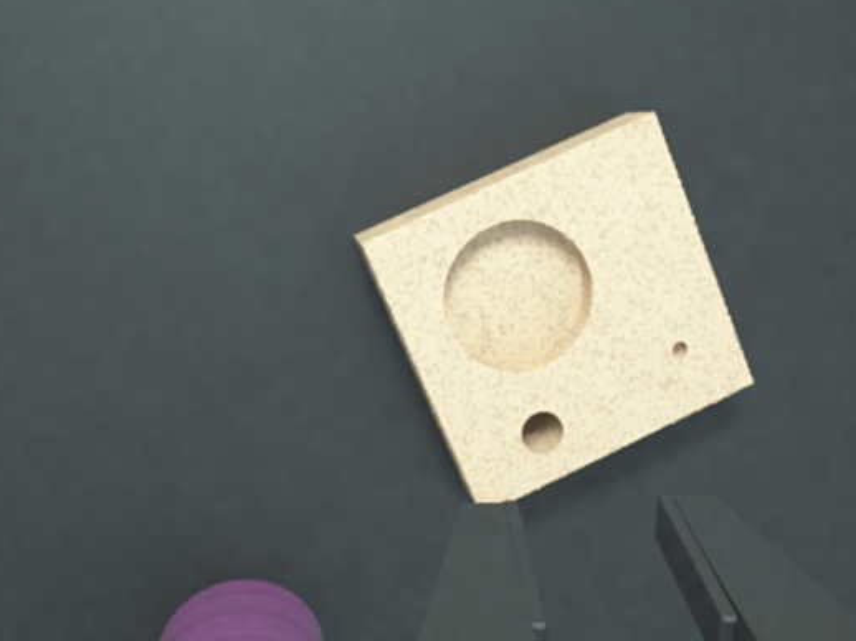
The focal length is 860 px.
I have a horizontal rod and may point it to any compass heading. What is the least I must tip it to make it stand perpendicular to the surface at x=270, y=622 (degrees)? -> about 2°
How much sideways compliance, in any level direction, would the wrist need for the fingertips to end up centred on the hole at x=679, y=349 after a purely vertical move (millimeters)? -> about 65 mm
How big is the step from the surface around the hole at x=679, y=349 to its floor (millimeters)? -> about 4 mm
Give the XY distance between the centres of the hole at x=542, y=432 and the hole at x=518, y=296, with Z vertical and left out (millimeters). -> about 39 mm
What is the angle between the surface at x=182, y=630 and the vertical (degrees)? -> about 3°
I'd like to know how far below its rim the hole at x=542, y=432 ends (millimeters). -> about 16 mm
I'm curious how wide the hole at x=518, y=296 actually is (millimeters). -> about 42 mm
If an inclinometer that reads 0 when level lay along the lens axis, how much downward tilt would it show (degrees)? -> about 74°
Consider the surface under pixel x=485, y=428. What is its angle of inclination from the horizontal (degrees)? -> about 0°
